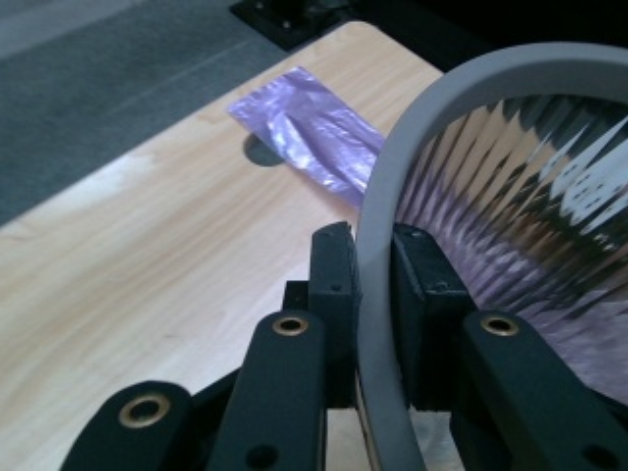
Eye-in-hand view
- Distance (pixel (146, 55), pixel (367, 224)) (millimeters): 1549
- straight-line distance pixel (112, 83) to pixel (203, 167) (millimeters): 1128
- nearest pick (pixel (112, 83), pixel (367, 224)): pixel (367, 224)
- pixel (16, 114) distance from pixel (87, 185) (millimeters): 1099
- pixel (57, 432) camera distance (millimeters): 300
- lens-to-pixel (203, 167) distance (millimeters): 423
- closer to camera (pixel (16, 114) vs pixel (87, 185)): pixel (87, 185)
